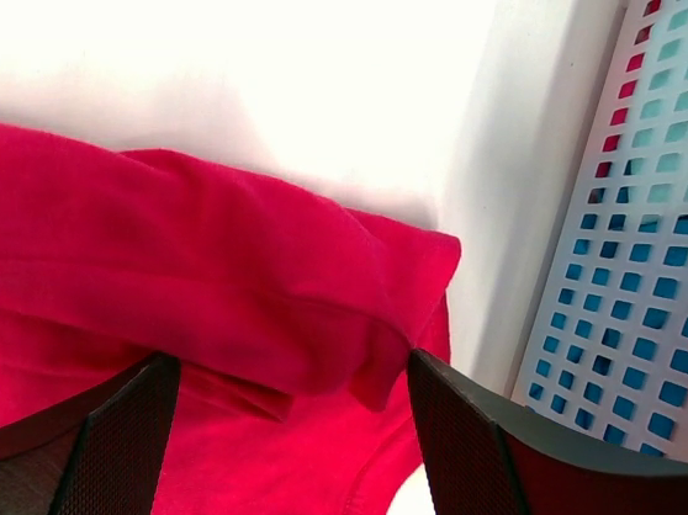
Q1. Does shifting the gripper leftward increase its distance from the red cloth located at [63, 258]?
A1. No.

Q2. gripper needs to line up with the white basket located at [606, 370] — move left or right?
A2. Right.

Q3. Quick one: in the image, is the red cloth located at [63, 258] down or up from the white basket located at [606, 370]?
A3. Up.

